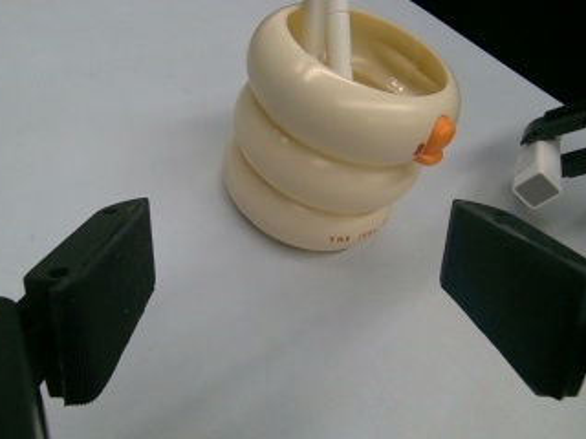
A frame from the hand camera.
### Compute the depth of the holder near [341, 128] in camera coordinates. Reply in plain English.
Looking through the camera, the holder near [341, 128] is about 15.9 centimetres away.

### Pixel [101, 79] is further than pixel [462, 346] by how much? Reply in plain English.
In this image, pixel [101, 79] is behind pixel [462, 346] by roughly 5.0 centimetres.

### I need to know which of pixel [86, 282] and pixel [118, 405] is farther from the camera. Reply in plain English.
Of pixel [86, 282] and pixel [118, 405], the more remote from the camera is pixel [118, 405].

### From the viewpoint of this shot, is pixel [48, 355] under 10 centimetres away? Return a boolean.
True

